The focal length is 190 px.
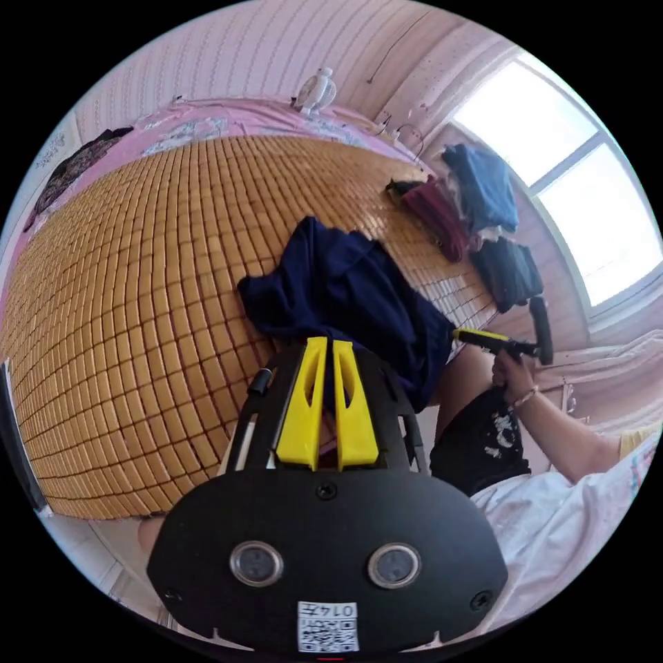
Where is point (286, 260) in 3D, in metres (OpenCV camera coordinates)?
(-0.081, -0.134, 0.315)

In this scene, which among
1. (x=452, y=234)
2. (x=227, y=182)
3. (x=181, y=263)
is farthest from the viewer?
(x=452, y=234)

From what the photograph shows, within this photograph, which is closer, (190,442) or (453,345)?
(190,442)

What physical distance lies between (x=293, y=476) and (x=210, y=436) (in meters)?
0.26

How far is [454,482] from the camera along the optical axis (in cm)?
31.0

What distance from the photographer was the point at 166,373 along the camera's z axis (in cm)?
22.6

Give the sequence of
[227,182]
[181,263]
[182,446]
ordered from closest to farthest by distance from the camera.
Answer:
[182,446] < [181,263] < [227,182]

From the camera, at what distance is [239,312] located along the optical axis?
0.971ft

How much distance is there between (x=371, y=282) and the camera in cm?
35.5

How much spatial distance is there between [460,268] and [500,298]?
0.24 m

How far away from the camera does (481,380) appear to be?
1.425 feet

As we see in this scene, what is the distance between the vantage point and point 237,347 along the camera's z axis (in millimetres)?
281

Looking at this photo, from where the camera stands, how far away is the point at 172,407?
0.713ft

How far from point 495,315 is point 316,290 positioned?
79.6 centimetres

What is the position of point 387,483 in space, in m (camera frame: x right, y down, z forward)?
(0.016, 0.043, 0.047)

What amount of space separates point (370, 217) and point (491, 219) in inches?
16.55

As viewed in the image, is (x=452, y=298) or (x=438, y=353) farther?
(x=452, y=298)

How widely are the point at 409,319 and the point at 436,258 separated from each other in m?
0.37

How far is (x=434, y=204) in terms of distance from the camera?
0.51 metres

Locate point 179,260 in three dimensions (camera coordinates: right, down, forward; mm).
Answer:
(-286, -144, 276)

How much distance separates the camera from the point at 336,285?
1.076 feet

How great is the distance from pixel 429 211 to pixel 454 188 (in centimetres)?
13.0

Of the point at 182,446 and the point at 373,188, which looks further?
the point at 373,188
